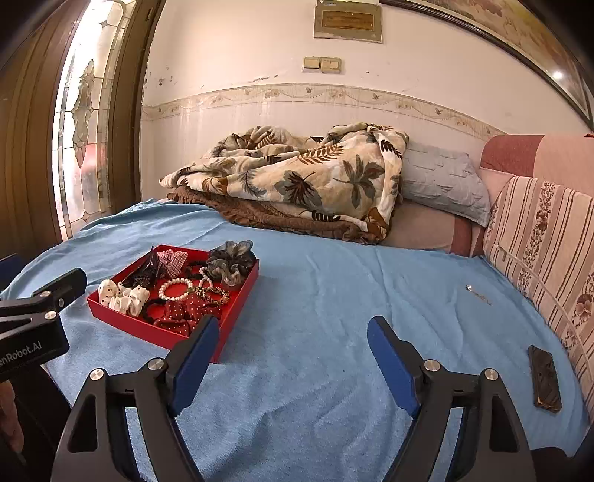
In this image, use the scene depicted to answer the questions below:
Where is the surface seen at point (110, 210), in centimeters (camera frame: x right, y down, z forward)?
(-103.4, -26.0, 96.3)

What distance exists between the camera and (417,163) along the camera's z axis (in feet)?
2.120

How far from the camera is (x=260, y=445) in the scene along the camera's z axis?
15.8 cm

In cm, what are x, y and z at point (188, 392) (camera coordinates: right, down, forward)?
(-4.0, 5.2, 6.9)

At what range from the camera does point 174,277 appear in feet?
1.298

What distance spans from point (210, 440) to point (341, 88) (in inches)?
46.02

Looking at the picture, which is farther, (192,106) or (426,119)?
(192,106)

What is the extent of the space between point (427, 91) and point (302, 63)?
1.958 ft

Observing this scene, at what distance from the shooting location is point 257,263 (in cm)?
43.2

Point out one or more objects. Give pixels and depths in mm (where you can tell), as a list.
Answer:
- dark phone (544, 378)
- red tray (238, 302): 330 mm
- pearl bracelet (175, 289)
- striped cushion (546, 241)

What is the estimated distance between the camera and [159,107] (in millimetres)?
993

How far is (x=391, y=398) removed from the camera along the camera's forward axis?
0.699 ft

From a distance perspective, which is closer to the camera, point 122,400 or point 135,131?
point 122,400

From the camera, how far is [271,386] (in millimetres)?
226

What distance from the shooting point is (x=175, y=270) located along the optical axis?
1.303ft

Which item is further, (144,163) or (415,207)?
(144,163)

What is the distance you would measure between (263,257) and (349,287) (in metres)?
0.214

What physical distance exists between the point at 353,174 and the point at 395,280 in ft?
1.113
